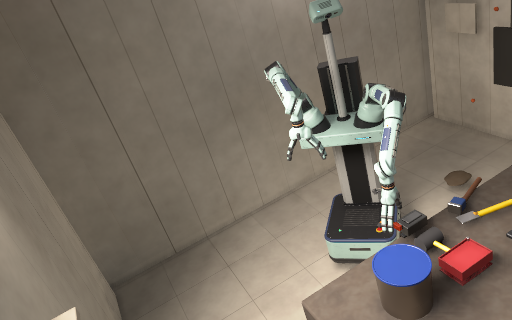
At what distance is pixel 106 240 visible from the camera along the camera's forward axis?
330.0cm

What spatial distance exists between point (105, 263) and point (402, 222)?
7.941 feet

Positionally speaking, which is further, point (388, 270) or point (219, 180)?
point (219, 180)

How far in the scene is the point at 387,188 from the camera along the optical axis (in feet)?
6.265

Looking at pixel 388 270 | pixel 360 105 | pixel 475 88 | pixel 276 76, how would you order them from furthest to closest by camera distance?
pixel 475 88
pixel 360 105
pixel 276 76
pixel 388 270

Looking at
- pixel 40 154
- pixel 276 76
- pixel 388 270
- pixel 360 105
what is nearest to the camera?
pixel 388 270

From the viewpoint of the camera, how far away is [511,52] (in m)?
3.221

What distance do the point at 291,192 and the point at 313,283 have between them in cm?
117.7

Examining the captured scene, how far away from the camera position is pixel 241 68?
3.335 metres

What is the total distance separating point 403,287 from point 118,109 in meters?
2.294

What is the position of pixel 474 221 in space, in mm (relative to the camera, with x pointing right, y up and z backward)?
(1055, -297, -1997)

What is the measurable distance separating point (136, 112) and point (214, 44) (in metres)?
0.786

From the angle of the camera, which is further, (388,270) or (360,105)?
(360,105)

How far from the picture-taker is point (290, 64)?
3.523 meters

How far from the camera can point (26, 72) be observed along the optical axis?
105.45 inches

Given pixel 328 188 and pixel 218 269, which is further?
pixel 328 188

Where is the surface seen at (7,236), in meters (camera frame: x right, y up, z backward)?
(-0.979, -0.302, -1.630)

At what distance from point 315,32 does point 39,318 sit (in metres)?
2.918

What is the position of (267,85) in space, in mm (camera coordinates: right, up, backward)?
(97, 629, -3490)

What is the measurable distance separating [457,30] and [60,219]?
3.525 m

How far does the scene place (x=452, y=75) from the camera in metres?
3.925

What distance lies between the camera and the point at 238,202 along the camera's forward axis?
374.6cm

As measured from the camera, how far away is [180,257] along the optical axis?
11.676 feet
